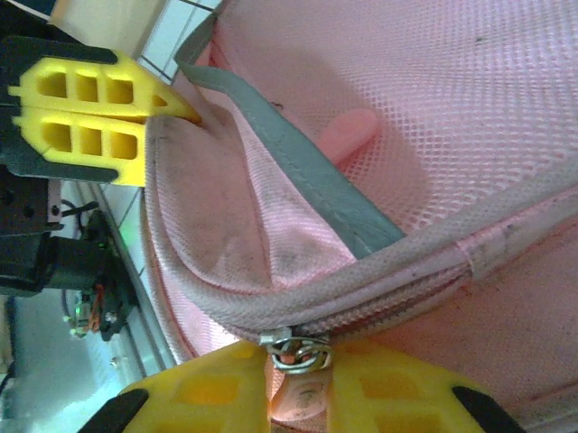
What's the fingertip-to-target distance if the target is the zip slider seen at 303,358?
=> 2.1 centimeters
